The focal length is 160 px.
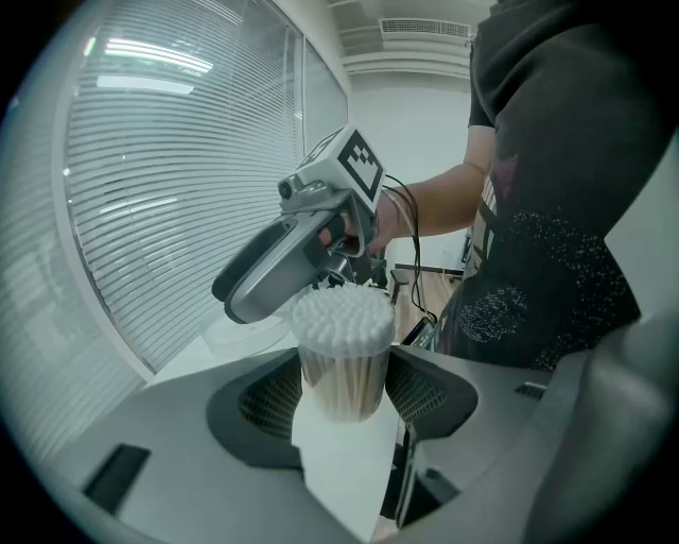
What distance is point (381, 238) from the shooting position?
0.190 metres

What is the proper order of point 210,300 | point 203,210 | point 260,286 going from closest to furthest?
point 260,286
point 203,210
point 210,300

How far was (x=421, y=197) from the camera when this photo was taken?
0.603 ft

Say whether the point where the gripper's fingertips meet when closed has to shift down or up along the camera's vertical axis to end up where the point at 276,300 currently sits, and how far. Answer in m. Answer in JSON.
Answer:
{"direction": "up", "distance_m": 0.035}

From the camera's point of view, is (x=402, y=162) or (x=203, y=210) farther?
(x=402, y=162)

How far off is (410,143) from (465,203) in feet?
6.777

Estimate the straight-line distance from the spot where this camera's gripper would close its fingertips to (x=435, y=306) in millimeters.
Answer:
1856

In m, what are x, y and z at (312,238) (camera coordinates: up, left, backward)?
(0.023, 0.020, -0.112)

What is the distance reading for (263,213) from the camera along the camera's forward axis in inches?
26.11

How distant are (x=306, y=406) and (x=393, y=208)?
37.1 centimetres

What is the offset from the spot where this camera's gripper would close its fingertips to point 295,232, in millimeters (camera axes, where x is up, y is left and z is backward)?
(82, 41, -5)

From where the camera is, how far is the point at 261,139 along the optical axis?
54.5 centimetres

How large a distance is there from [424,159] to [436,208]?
2.082 m

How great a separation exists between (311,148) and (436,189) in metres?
1.045

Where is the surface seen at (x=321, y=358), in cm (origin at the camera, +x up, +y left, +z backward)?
(-3.7, 0.8, -6.3)

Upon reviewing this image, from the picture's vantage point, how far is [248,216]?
0.589m

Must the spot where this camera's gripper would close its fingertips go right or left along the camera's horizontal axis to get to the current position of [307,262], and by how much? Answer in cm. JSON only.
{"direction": "left", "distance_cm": 3.1}

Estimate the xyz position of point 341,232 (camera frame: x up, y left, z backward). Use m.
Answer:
(0.035, -0.001, -0.140)

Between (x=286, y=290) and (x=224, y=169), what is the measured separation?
62.1 centimetres

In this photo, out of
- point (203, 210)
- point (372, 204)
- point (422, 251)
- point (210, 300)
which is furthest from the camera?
point (422, 251)

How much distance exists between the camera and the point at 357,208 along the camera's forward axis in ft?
0.404

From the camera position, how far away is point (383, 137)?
1.547m

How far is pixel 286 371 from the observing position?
0.067 meters

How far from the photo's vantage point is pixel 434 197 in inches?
7.28

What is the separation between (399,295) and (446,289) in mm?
684

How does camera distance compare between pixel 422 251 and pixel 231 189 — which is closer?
pixel 231 189
